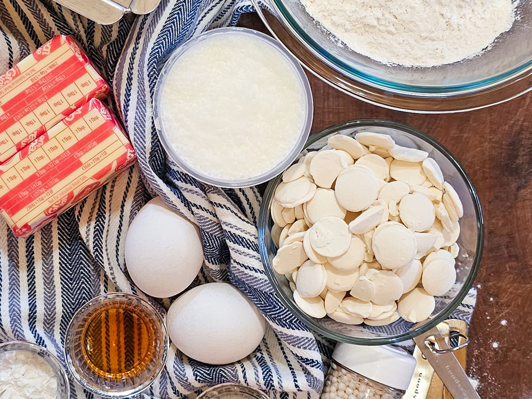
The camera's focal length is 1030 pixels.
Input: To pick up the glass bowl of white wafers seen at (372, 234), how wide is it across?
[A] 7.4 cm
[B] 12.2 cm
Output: B
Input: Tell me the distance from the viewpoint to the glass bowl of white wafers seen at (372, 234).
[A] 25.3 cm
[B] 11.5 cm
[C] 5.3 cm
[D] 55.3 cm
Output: D
